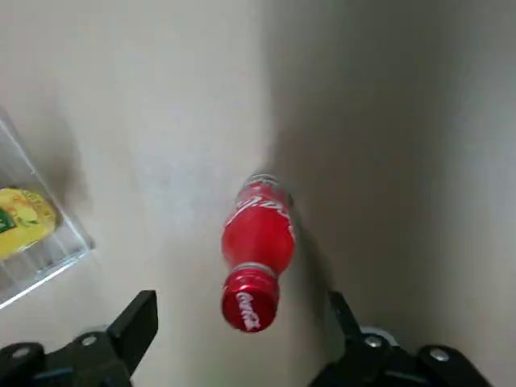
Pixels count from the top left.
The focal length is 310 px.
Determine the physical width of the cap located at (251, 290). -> Approximately 2.8 centimeters.
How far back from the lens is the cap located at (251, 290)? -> Approximately 15.1 centimeters.
